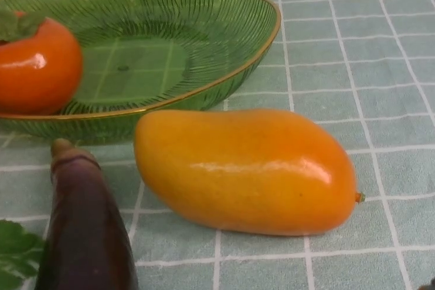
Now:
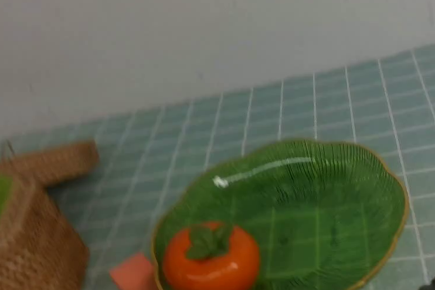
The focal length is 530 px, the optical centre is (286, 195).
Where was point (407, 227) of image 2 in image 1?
[277, 65]
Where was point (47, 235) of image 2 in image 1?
out of view
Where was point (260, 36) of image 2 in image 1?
out of view
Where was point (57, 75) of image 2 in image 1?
out of view
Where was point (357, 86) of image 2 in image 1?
out of view
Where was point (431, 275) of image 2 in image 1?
[298, 109]
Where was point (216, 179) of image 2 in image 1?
out of view
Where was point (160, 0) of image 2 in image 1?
out of view
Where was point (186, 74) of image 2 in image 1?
out of view
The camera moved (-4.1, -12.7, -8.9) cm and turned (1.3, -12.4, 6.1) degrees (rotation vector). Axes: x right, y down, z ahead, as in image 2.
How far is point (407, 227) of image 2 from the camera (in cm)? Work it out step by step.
Match in image 1: (277, 65)
Lens distortion: small
Without the rotation = (277, 65) rotated by (-1.3, 12.4, -6.1) degrees = (379, 71)
Parallax in y = 71 - 227 = -156 px
Pixels from centre = 71 - 195 = -124 px
Depth = (focal length * move down - pixels from centre * move ahead) / parallax = (530 * (-12.7) - (-124) * (-8.9)) / (-156) = (-6731 - 1103.6) / (-156) = -7834.6 / (-156) = 50.2 cm
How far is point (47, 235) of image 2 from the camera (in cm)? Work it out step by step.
Match in image 1: out of view, so can't triangulate
Estimated depth ≈ 50.8 cm
